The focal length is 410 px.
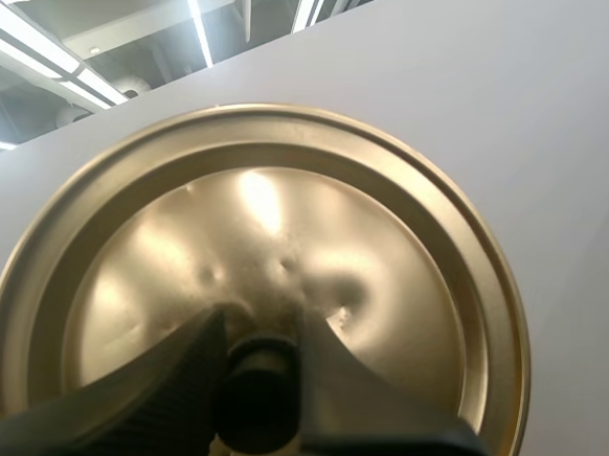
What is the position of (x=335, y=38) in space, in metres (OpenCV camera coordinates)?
(0.034, -0.209, 0.449)

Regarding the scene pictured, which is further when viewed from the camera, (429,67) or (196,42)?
(196,42)

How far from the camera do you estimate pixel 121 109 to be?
1.405 feet

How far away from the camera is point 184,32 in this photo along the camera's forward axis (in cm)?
264.8

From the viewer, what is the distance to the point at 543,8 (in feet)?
1.567

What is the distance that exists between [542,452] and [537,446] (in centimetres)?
1.3

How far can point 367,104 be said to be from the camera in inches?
18.15

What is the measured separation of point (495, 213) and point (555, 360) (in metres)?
0.221

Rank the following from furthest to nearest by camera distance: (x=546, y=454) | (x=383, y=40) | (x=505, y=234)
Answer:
(x=546, y=454) → (x=505, y=234) → (x=383, y=40)

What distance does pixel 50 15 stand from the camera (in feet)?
8.290

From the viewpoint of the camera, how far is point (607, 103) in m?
0.499

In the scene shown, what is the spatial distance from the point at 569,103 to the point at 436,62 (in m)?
0.179

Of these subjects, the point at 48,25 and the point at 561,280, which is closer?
the point at 561,280

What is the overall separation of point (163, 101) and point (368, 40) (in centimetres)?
23.4

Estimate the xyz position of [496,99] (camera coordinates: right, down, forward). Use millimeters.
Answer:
(228, -153, 480)

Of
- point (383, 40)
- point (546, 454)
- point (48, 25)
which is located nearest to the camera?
point (383, 40)

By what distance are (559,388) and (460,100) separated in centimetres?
40.5

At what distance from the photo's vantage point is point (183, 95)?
17.07 inches

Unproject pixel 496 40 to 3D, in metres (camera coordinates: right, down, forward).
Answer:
(0.225, -0.221, 0.473)

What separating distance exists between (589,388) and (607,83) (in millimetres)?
403

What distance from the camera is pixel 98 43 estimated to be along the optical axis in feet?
8.586

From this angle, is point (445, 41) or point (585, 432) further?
point (585, 432)

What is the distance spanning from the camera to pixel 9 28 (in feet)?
6.415
